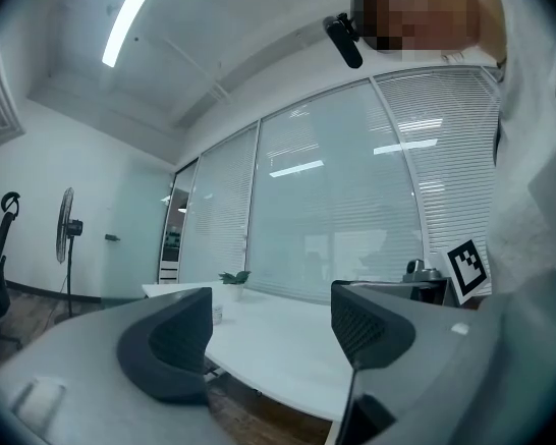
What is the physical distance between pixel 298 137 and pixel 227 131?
1036 mm

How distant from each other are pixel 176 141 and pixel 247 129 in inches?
78.57

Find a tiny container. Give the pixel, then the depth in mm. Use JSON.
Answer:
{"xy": [218, 313], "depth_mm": 482}

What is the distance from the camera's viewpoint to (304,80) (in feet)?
3.73

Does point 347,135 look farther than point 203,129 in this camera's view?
No

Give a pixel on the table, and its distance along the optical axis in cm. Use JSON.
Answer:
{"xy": [277, 345], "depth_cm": 38.0}

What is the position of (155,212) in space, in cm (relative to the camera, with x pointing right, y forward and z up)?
(-197.2, 208.3, 14.1)

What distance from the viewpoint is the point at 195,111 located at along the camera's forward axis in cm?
223.3

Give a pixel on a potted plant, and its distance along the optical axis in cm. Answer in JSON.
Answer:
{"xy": [234, 278], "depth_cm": 76.7}

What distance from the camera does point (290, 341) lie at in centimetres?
40.5

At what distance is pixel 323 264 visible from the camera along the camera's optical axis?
805mm

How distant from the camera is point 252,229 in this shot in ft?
3.69

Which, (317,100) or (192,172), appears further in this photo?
(192,172)

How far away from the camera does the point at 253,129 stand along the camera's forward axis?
1400mm

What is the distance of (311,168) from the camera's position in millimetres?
951

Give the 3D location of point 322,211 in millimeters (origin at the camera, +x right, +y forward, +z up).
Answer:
(255, 863, 63)

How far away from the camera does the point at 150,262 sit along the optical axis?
6.482 ft

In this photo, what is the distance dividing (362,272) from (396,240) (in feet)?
0.74

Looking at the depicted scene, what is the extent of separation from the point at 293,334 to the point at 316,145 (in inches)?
41.67
